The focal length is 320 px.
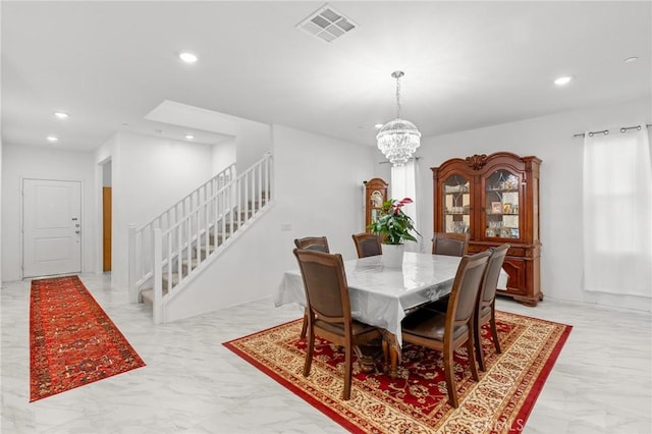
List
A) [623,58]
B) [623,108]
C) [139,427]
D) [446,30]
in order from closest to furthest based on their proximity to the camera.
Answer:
[139,427] < [446,30] < [623,58] < [623,108]

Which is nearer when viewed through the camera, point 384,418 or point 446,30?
point 384,418

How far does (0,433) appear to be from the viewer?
1.77m

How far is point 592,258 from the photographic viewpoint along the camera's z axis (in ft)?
13.3

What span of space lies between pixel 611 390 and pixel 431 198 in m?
3.74

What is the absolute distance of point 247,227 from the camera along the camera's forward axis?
4418 mm

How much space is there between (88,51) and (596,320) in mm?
5651

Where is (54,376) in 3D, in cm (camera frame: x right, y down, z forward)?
(-205, 120, 241)

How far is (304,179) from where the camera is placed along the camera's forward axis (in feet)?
17.0

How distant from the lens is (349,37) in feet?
7.82

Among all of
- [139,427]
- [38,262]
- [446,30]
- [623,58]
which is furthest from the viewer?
[38,262]

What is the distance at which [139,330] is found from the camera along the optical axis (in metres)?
3.35

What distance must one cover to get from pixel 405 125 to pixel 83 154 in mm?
6747

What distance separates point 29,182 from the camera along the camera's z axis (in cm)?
599

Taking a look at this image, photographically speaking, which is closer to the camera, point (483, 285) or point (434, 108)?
point (483, 285)

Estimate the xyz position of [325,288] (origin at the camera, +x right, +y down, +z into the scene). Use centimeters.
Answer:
(0, 48, 214)

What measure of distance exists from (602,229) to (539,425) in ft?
10.7

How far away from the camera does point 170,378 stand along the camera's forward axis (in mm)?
2385

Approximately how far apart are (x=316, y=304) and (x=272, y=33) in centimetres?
200

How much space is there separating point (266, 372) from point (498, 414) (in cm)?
160

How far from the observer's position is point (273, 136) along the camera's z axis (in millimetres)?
4770

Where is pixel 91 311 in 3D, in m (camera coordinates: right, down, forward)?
(-2.95, 1.18, 4.01)

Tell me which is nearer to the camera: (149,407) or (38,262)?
(149,407)
